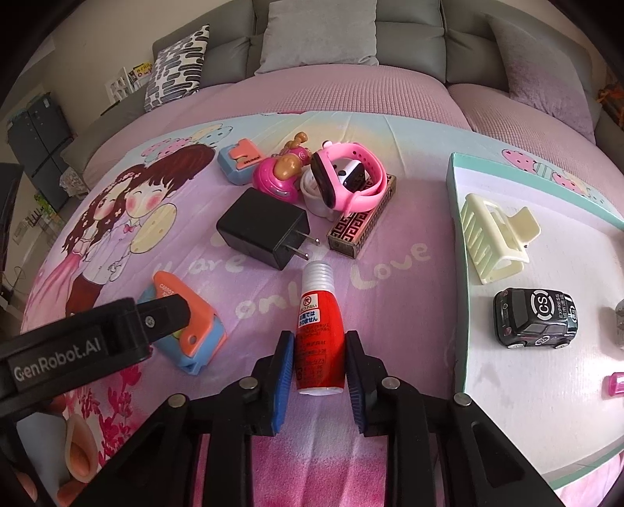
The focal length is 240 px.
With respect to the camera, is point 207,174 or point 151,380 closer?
point 151,380

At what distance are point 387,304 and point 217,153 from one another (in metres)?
0.270

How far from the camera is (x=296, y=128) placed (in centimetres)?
25.8

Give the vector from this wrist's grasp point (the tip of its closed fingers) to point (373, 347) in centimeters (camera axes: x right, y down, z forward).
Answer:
(2.9, 0.2, -0.8)

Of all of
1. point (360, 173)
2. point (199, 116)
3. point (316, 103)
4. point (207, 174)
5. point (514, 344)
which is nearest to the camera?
point (514, 344)

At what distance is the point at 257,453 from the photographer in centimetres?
9.6

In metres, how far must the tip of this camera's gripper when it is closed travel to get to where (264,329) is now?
0.033

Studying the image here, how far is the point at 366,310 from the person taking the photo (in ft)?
0.438

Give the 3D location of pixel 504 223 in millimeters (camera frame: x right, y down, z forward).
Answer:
(122, -34, 117)

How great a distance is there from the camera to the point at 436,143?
0.699 ft

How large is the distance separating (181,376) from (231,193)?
16.3 cm

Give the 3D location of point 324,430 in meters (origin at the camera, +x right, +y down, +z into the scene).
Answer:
(0.004, 0.077, 0.101)

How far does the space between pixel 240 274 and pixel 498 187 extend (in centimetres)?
22.5

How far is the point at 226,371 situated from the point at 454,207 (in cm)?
17.8

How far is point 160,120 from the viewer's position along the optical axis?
57.1 cm

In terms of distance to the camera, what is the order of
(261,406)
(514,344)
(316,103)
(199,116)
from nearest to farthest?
(261,406) → (514,344) → (316,103) → (199,116)

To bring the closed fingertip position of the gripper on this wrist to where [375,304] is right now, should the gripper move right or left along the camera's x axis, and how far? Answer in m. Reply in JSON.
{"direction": "right", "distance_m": 0.033}

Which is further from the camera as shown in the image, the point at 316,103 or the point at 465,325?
the point at 316,103

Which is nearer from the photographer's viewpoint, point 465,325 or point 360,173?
point 465,325

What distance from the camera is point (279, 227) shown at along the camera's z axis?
145mm

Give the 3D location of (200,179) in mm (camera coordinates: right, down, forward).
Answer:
(-128, -106, 228)

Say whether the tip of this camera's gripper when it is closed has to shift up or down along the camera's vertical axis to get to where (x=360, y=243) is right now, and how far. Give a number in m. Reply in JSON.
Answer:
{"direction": "up", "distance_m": 0.056}

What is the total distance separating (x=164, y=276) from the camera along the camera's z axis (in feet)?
0.470

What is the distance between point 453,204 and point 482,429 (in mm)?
138

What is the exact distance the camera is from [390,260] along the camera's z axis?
0.148 meters

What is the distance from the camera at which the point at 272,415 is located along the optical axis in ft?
0.225

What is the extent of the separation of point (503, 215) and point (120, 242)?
1.195ft
